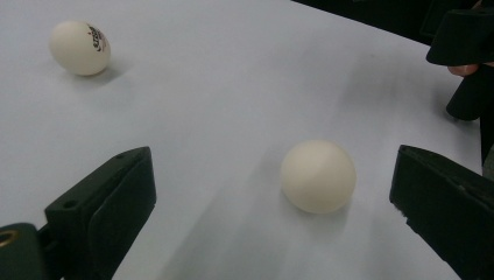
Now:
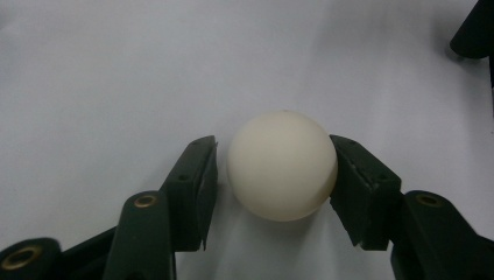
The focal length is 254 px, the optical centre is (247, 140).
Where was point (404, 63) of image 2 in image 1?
[409, 119]
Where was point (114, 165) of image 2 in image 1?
[200, 165]
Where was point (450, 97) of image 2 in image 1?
[446, 147]
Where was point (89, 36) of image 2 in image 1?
[180, 81]
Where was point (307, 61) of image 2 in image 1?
[333, 111]
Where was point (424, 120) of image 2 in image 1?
hidden
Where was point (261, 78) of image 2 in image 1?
[300, 120]
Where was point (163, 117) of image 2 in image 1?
[232, 138]
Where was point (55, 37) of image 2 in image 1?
[158, 80]
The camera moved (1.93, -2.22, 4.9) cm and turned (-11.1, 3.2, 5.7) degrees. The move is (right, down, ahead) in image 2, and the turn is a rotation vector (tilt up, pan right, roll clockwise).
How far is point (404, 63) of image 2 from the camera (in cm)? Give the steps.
Match in image 1: (409, 119)
Lens distortion: small
Without the rotation = (409, 119) rotated by (11.1, -3.2, -5.7) degrees = (391, 54)
Disparity in x = 391 - 404 = -13 px
Pixels from centre = 391 - 247 = 144 px
Depth = (focal length × move right - pixels from centre × move ahead) / disparity = (254 × 1.93 - 144 × 4.9) / (-13) = (490.22 - 705.6) / (-13) = -215.38 / (-13) = 16.6 cm
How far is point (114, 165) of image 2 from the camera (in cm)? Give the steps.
Match in image 1: (200, 165)
Lens distortion: small
Without the rotation = (200, 165) rotated by (11.1, -3.2, -5.7) degrees = (186, 121)
Disparity in x = 186 - 114 = 72 px
Pixels from centre = 186 - 247 = -61 px
Depth = (focal length × move right - pixels from centre × move ahead) / disparity = (254 × 1.93 - (-61) × 4.9) / 72 = (490.22 - (-298.9)) / 72 = 789.12 / 72 = 11.0 cm
